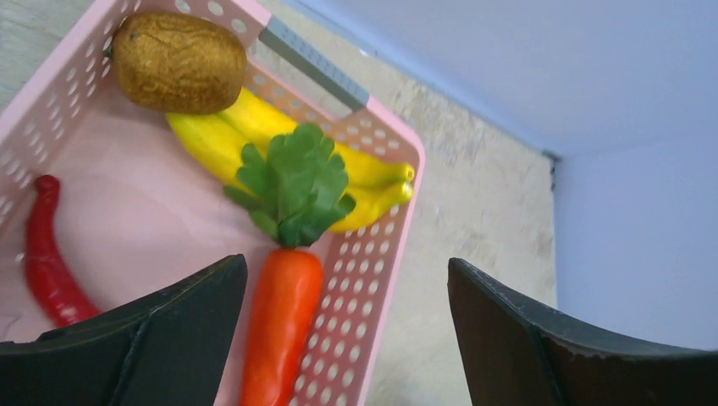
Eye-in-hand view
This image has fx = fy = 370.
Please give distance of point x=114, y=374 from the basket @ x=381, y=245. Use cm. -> roughly 20.4 centimeters
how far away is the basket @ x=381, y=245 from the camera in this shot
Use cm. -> It's about 26.5 centimeters away.
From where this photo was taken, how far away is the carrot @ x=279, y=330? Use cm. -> It's roughly 23.9 centimeters from the lens.
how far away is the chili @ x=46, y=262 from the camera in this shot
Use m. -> It's 0.185 meters away.
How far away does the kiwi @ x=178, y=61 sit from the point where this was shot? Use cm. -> 18.9 centimeters or so.
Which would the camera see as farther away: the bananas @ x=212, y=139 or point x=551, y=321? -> The bananas @ x=212, y=139.
